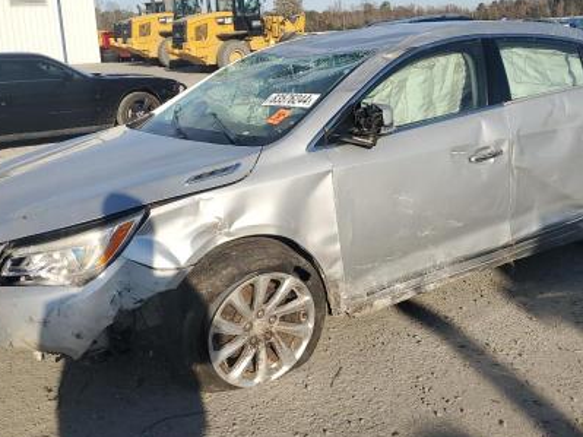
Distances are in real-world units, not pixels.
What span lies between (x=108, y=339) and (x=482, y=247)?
2.06 metres

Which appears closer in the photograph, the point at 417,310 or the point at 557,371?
the point at 557,371

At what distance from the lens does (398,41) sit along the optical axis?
4.02 m

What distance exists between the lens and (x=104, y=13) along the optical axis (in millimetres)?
75099

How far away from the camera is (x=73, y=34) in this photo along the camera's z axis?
111ft

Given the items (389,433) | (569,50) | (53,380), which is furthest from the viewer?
(569,50)

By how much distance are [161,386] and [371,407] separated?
1.02m

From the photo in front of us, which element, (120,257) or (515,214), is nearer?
(120,257)

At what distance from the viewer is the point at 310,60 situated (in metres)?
4.24

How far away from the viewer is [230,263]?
3.24 m

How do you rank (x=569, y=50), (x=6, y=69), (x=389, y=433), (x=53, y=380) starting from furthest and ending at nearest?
(x=6, y=69)
(x=569, y=50)
(x=53, y=380)
(x=389, y=433)

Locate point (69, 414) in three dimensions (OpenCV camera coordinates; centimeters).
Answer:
(-100, 88, 338)

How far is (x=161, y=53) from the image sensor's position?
90.6ft

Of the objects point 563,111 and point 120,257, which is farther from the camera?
point 563,111

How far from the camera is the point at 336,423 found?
3158 mm

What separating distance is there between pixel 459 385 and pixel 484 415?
283 millimetres

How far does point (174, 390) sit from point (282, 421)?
1.99 feet

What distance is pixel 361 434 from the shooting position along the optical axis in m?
3.06

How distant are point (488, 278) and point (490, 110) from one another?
1.18 metres

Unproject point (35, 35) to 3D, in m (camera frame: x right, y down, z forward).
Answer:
(-11.29, -8.10, 32.76)

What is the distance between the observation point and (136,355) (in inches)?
129

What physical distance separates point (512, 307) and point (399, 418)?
1367 millimetres

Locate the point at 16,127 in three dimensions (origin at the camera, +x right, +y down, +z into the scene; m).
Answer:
(-3.88, -1.29, 10.52)
